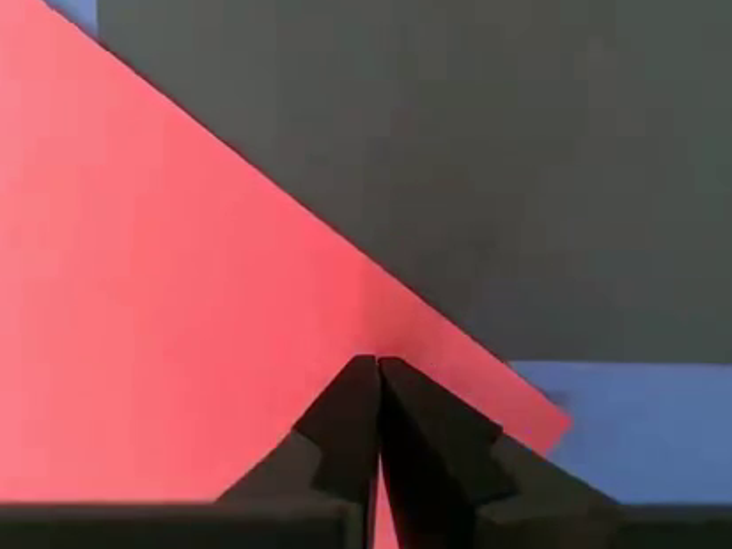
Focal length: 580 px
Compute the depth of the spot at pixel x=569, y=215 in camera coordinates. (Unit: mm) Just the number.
104
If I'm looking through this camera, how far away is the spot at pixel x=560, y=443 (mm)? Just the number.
105
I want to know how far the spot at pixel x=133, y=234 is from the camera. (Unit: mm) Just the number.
116
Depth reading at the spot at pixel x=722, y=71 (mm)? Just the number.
100
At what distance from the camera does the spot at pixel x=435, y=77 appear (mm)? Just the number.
108
